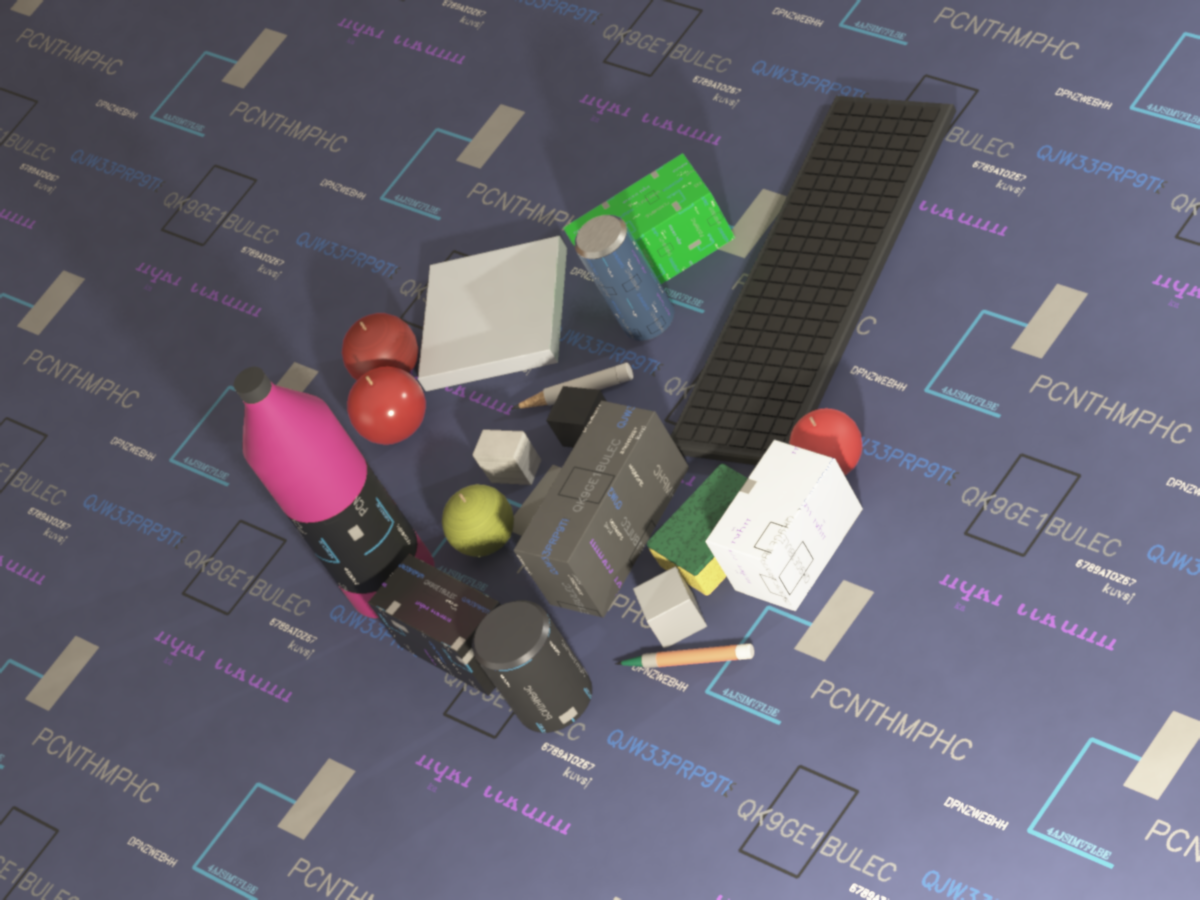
Q: distance between the can seen at x=624, y=277 and the cube seen at x=573, y=413 (m)? Number only. 0.14
How far is the can seen at x=624, y=277 from where the picture was taken (m)? Number only. 3.72
The block seen at x=507, y=457 is how far from the camera (m)? Number only. 3.70
What distance is the cube seen at x=573, y=413 from the camera at (m)? Number only. 3.71
How far does the camera sit from the bottle seen at x=325, y=487 (m)? Number only. 3.56
Give the depth of point x=780, y=241 relative to the camera. (Unit: m) Number only. 3.78
Between the block seen at x=507, y=457 and the bottle seen at x=325, y=487, what's the distance (m)? Number only. 0.22
